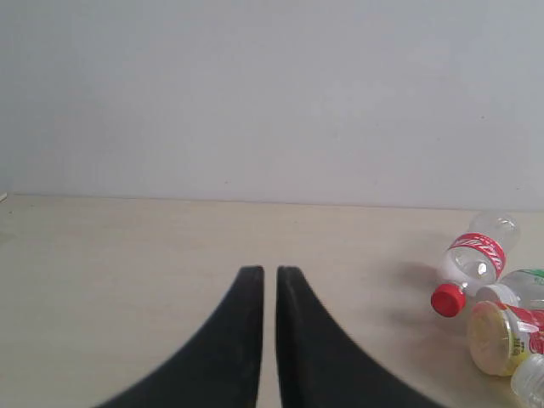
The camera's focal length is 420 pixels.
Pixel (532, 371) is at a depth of 321 mm.
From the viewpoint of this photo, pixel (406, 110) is 630 mm away.
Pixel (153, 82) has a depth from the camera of 605 mm.
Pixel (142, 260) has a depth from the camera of 536 mm.
